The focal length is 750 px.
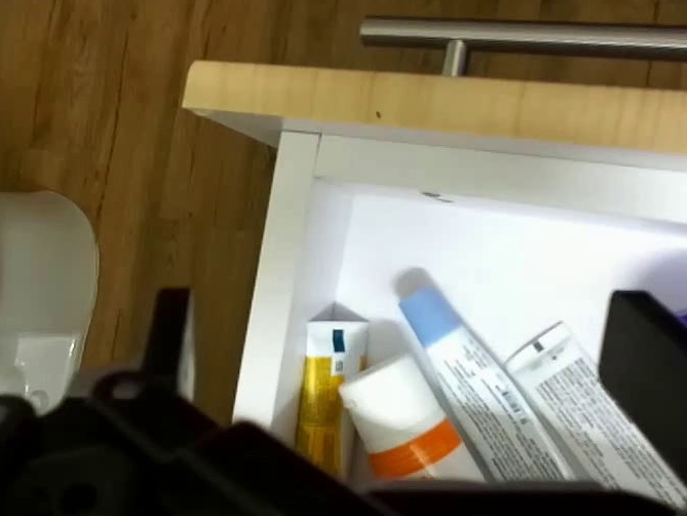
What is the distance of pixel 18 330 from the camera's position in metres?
1.149

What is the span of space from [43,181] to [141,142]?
213 mm

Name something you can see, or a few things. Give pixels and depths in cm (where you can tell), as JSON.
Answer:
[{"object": "handle", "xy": [631, 41]}, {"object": "tubes", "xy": [492, 401], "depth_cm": 29.4}, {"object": "drawer", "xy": [281, 257], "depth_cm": 28.0}]

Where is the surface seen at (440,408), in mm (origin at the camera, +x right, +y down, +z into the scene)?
(36, 57, 292)

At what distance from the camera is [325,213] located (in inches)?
11.60

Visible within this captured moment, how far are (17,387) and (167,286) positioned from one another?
0.324 metres

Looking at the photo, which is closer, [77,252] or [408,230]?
[408,230]

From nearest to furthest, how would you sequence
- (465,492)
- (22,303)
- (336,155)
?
1. (465,492)
2. (336,155)
3. (22,303)

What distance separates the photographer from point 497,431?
0.294m

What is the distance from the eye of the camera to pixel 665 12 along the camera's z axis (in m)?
0.983

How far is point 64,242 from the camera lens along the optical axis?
1.195 m

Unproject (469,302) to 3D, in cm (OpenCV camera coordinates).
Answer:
(4.8, 1.7, 30.2)

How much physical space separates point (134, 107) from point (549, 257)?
3.483ft

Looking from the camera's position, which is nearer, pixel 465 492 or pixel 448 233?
pixel 465 492

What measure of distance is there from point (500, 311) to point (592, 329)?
3.2cm

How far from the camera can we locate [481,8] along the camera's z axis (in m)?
1.054

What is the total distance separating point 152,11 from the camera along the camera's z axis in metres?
1.230

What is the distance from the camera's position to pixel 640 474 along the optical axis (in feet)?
0.919
